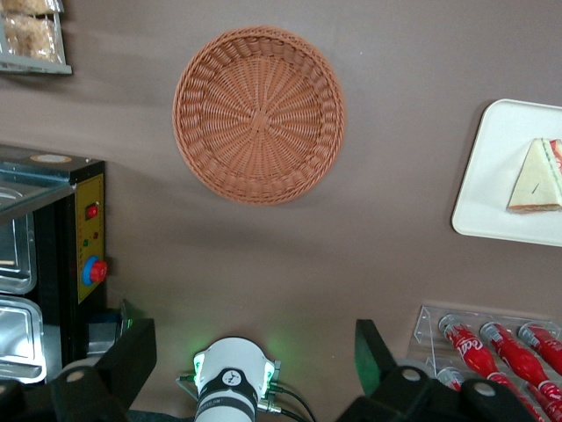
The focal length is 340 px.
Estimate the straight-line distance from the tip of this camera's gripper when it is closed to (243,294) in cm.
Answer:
60.1

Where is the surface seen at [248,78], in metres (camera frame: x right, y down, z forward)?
(-0.060, -0.239, 0.595)

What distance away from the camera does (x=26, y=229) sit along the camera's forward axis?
572 millimetres

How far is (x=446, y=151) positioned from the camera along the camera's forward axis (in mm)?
650

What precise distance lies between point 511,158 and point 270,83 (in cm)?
48.1

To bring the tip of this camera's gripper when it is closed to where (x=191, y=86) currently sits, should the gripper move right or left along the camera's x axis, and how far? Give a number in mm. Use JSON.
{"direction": "left", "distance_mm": 142}

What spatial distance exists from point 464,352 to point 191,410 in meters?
0.65

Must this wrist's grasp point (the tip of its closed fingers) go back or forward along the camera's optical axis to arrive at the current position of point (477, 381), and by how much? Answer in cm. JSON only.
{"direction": "back", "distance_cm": 6.3}

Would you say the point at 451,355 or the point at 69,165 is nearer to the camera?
the point at 69,165

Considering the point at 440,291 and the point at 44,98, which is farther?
the point at 440,291

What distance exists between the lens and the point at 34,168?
0.54 metres

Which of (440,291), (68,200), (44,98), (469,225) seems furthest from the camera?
(440,291)

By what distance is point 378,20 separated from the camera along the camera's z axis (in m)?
0.58

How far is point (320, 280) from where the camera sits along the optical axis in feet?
2.42

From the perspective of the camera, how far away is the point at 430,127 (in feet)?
2.08

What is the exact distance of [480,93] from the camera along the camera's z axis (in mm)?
617

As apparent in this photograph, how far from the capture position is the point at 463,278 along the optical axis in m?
0.74

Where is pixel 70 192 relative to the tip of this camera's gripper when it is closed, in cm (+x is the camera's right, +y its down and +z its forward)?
(-33.2, -8.9, 38.4)

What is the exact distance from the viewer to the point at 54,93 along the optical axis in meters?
0.61

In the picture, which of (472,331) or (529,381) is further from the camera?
(472,331)

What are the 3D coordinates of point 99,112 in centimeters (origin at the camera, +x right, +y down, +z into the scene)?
(-33.9, -19.1, 62.4)

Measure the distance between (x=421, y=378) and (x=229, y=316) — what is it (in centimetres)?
70.5

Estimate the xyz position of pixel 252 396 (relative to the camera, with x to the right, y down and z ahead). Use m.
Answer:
(-0.060, 0.350, 0.659)

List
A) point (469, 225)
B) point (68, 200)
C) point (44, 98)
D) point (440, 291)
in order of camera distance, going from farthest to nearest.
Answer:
1. point (440, 291)
2. point (469, 225)
3. point (44, 98)
4. point (68, 200)

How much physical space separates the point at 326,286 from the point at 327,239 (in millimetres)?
109

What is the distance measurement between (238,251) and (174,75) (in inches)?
14.04

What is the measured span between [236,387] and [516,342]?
23.19 inches
